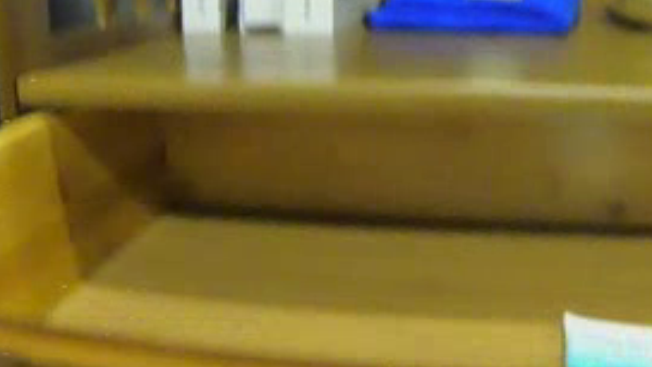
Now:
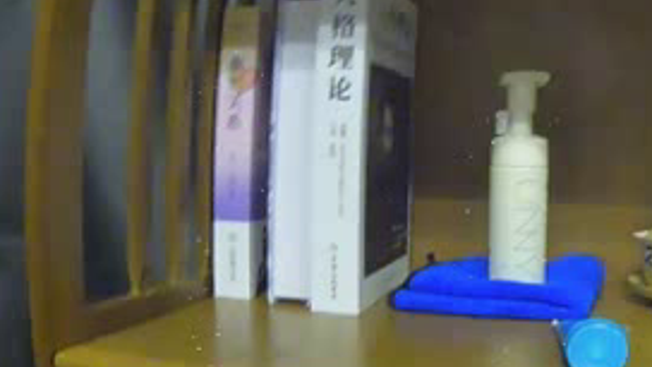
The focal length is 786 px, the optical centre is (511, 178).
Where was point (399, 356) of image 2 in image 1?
[375, 65]
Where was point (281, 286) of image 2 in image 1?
[252, 12]
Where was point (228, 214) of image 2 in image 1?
out of view
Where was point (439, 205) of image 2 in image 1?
out of view
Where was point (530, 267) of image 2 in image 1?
out of view
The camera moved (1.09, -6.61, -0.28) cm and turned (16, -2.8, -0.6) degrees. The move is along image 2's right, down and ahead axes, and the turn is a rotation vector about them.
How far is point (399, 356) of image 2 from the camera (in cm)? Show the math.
Match in image 1: (375, 65)
Lens distortion: too large to triangulate
Estimated depth ~ 42.8 cm
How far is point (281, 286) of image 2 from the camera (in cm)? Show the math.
Match in image 1: (252, 12)
Lens distortion: too large to triangulate
Estimated depth ~ 53.4 cm
